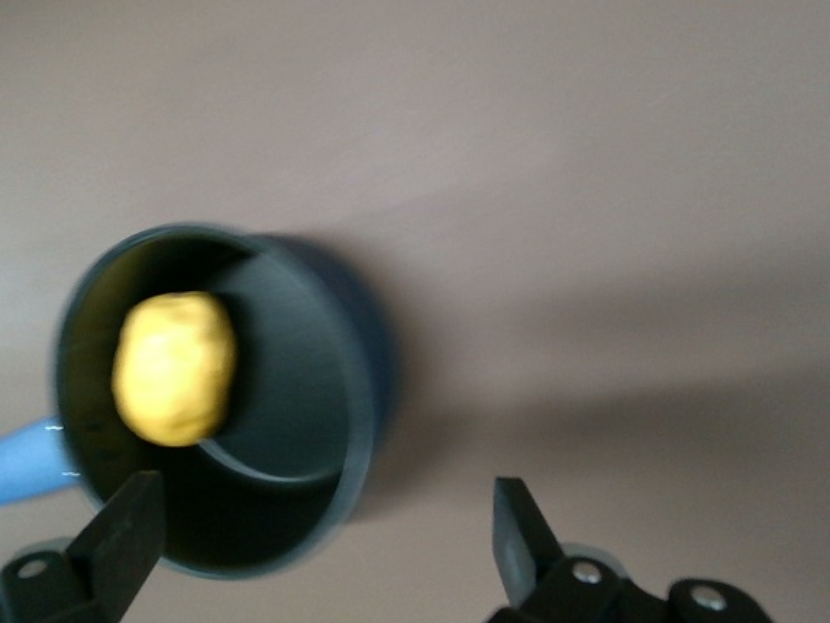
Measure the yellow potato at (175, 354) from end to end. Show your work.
Physical size ≈ 8.8 cm
Edges: (159, 443), (187, 293)
Size in the image = √((187 - 159)² + (443 - 293)²) = 153 px
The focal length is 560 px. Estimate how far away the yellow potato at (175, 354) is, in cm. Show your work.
Distance from the camera = focal length × physical size / size in the image = 560 × 8.8 / 153 = 32.2 cm
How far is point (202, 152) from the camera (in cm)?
35.0
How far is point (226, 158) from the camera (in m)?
0.345
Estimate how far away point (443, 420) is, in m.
0.317
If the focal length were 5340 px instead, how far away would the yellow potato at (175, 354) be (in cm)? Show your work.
Distance from the camera = focal length × physical size / size in the image = 5340 × 8.8 / 153 = 307.1 cm
